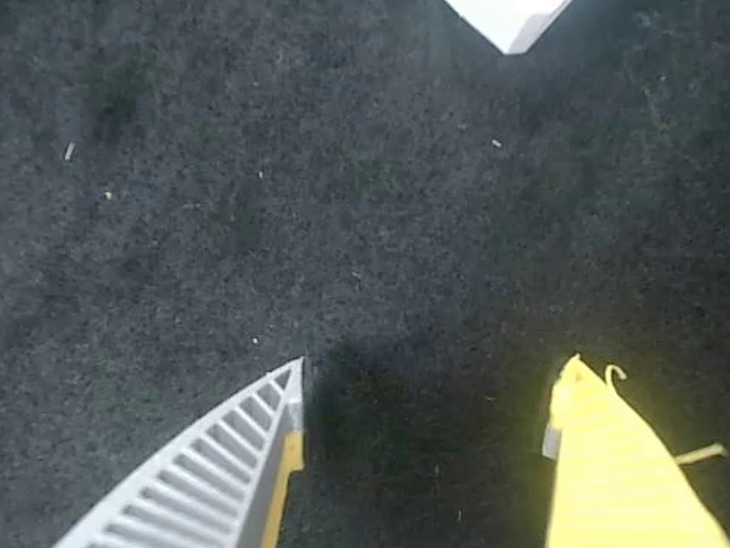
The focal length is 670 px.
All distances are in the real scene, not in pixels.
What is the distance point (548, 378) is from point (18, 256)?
0.334ft

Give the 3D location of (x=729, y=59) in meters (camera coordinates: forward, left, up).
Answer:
(0.113, -0.061, 0.036)

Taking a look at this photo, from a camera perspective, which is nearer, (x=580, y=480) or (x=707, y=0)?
(x=580, y=480)

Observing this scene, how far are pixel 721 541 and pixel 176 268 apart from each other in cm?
9.7

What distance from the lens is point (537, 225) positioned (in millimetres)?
119

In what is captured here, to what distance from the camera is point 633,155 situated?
0.379 ft

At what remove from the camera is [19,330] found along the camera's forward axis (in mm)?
131

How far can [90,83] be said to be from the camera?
12.5 centimetres

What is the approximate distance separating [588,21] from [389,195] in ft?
0.146

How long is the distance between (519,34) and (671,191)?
3.8 centimetres

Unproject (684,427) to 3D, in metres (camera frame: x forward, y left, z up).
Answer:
(0.120, -0.058, -0.028)

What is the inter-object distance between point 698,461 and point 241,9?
0.379 feet

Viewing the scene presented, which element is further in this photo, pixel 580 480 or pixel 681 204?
pixel 681 204

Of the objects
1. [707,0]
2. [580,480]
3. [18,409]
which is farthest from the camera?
[18,409]

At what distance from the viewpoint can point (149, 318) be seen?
0.128 meters

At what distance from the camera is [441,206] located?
4.74 inches

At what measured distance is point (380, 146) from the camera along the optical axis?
0.121 metres

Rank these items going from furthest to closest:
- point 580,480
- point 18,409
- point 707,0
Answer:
1. point 18,409
2. point 707,0
3. point 580,480

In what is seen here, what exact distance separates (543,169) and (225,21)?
0.062 metres

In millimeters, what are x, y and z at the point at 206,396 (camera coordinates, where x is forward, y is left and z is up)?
(129, 30, -23)

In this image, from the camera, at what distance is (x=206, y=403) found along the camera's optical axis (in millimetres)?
129

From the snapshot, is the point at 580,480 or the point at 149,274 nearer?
the point at 580,480

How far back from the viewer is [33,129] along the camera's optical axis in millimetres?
127
